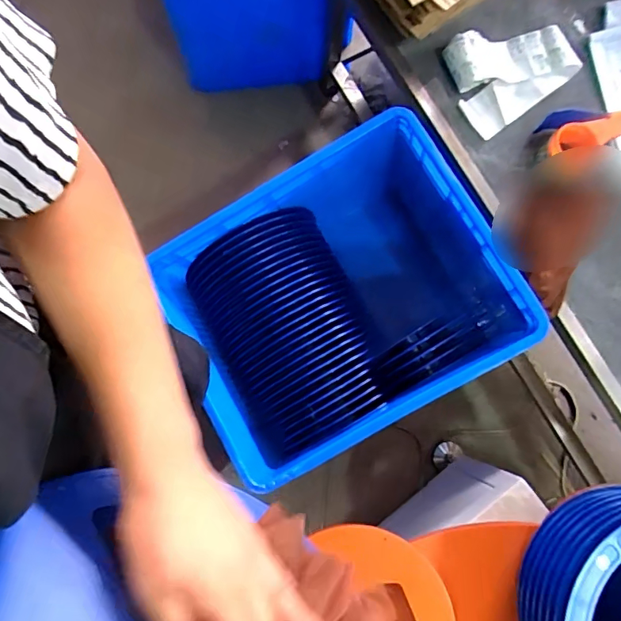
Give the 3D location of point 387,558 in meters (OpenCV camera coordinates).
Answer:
(0.108, 0.346, 0.652)

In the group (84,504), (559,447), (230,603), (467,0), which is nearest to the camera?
(230,603)

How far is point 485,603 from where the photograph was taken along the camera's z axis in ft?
2.280

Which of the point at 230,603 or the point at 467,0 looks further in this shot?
the point at 467,0

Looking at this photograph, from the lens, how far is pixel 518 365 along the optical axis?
3.818 ft

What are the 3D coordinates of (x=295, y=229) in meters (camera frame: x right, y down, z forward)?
(-0.029, -0.163, 0.937)

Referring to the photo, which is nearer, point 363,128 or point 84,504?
point 84,504

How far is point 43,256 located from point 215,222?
0.614 m

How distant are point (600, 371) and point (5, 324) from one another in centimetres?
87.9

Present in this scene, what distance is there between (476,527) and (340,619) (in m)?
0.441

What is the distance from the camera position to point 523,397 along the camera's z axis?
115.7 centimetres

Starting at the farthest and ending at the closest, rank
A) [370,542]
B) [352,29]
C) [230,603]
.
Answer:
[352,29], [370,542], [230,603]

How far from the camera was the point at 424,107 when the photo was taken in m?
0.919

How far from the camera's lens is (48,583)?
0.281m

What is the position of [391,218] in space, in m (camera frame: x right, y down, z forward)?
(0.196, -0.223, 1.129)

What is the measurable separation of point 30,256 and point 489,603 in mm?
763

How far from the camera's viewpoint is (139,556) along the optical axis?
0.872 feet

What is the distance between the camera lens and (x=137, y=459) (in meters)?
0.280

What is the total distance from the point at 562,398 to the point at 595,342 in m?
0.459

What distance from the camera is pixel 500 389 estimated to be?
46.16 inches

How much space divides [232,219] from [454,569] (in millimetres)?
696

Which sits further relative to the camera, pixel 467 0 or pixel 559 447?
pixel 559 447

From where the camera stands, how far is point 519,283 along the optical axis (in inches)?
30.74
